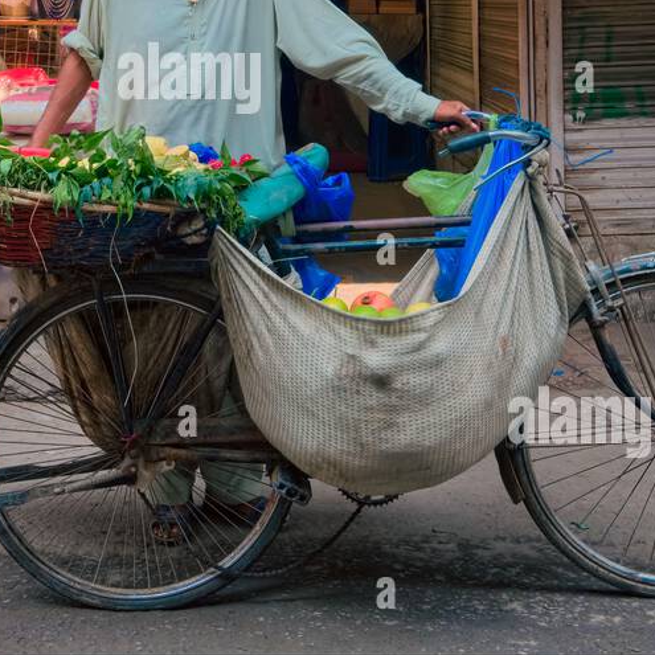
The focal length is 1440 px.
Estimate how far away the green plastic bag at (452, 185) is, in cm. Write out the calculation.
Edges: (403, 186), (492, 153)
Physical size: about 25.1 cm
Size in pixels = sqrt((492 - 403)^2 + (186 - 153)^2) = 95 px
Distance = focal length * physical size / size in pixels = 1440 * 25.1 / 95 = 380.5 cm
